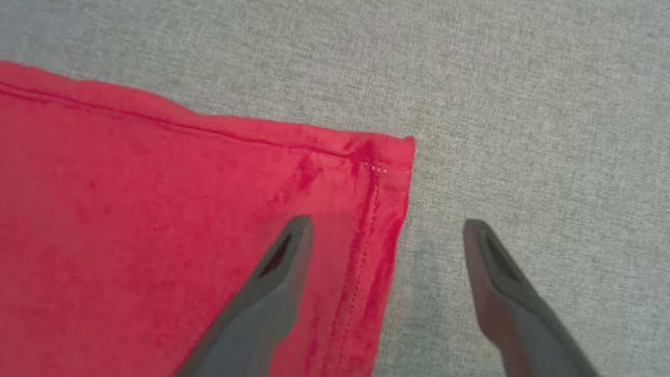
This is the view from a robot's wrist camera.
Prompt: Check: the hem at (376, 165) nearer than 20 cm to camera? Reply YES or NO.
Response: YES

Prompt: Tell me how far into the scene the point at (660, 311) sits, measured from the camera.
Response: ~15 cm

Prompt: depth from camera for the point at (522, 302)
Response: ~7 cm

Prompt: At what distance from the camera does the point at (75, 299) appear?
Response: ~14 cm

